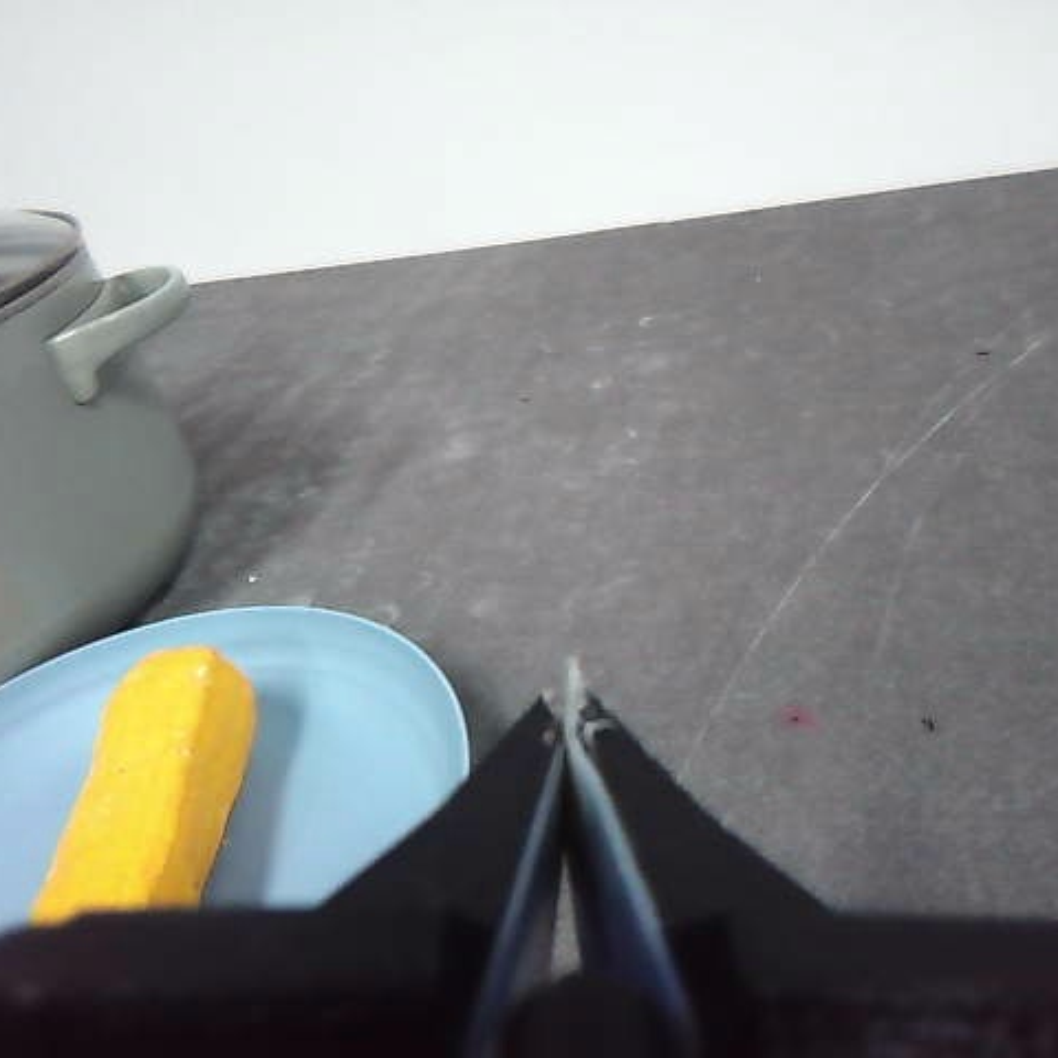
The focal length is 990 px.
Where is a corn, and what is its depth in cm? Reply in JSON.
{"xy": [157, 799], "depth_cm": 26.2}
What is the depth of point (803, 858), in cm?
25.8
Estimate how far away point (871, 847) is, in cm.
25.7
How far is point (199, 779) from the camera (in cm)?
27.4
